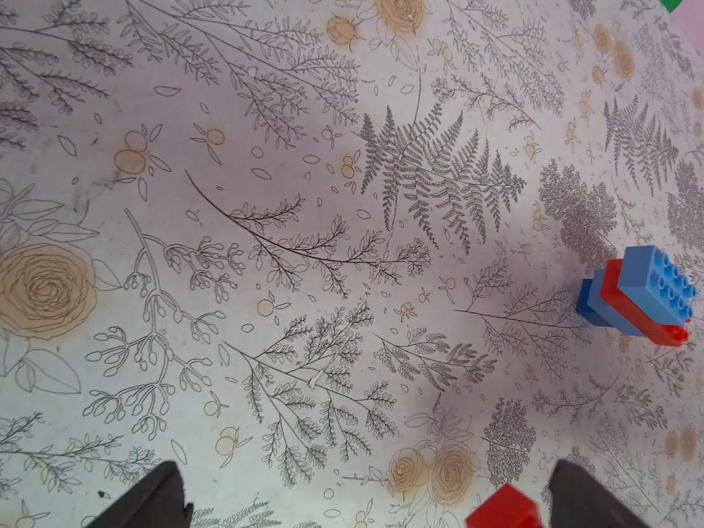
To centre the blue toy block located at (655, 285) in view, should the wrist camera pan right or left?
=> right
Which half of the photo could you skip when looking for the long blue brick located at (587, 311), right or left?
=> left
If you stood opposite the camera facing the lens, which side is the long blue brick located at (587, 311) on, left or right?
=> left
